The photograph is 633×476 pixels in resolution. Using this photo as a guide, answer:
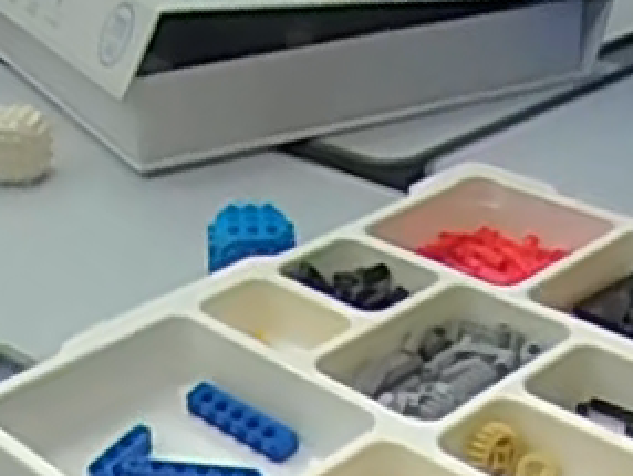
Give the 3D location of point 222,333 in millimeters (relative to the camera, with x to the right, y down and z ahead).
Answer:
(-34, 34, 478)

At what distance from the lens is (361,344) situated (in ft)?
1.59

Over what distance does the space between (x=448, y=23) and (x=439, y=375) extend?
0.30m

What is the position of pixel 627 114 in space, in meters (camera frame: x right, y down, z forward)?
(0.178, -0.071, 0.760)

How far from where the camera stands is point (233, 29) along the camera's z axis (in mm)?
673

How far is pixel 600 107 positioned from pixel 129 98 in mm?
275

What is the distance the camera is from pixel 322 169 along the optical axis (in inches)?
26.75

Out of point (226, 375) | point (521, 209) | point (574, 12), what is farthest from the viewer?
point (574, 12)

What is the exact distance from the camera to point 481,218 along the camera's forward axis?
614 mm

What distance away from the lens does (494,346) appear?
49.5 cm

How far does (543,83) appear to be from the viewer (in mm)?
776

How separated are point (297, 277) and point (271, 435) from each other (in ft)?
0.29

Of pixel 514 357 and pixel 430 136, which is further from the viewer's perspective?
pixel 430 136

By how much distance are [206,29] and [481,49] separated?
0.17 m

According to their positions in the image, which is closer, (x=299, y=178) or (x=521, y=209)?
(x=521, y=209)

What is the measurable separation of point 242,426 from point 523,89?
0.37 metres

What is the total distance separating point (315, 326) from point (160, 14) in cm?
22.5

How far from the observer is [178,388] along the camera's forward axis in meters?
0.49

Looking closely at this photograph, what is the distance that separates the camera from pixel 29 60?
2.674ft

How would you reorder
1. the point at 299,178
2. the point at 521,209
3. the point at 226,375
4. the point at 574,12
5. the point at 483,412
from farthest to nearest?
1. the point at 574,12
2. the point at 299,178
3. the point at 521,209
4. the point at 226,375
5. the point at 483,412

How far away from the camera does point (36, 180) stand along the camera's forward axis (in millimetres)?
681

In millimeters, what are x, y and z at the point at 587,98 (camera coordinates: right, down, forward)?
(156, -80, 765)
